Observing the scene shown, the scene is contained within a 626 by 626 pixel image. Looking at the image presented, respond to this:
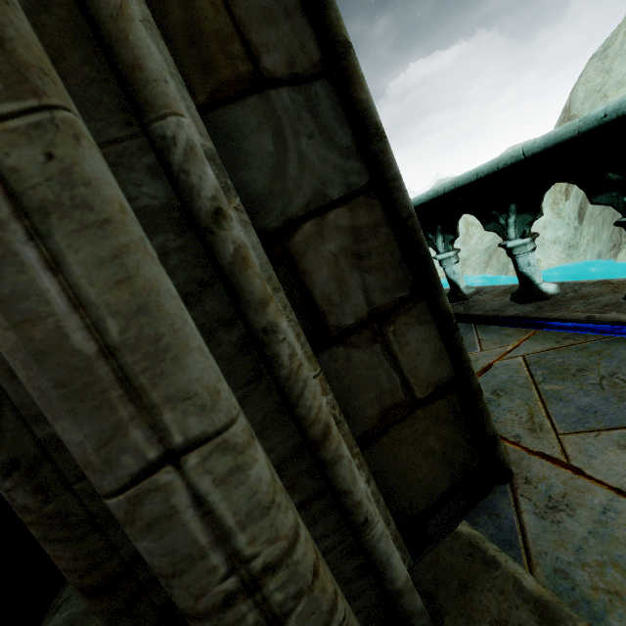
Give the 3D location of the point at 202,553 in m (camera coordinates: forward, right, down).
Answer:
(0.52, -0.18, 0.40)

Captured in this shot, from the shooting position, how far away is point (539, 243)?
19531mm

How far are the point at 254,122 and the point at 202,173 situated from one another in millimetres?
569

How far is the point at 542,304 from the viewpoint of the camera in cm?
269

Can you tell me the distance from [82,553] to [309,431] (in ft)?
1.54

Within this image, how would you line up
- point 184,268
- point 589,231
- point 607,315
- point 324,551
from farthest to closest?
1. point 589,231
2. point 607,315
3. point 324,551
4. point 184,268

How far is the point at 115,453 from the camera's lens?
1.56 feet

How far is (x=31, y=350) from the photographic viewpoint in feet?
1.43

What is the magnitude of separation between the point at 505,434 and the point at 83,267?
6.75 ft

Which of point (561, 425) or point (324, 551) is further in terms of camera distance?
point (561, 425)

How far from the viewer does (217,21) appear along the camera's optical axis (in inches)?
39.4

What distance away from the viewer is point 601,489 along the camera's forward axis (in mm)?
1288

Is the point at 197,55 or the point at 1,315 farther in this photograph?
the point at 197,55

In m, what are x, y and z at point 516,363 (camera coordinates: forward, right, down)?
(2.30, 1.50, 0.37)

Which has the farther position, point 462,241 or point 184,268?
point 462,241

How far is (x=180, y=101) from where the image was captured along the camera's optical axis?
2.59 ft

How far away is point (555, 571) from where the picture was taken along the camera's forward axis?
43.7 inches

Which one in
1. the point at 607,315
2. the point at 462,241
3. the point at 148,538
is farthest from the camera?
the point at 462,241

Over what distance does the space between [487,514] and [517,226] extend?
2.35 m

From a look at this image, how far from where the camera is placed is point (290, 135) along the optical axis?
109 cm

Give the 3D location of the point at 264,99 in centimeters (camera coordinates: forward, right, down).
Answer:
(106, -16, -72)

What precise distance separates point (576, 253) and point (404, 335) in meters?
22.8

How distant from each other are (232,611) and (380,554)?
1.32ft
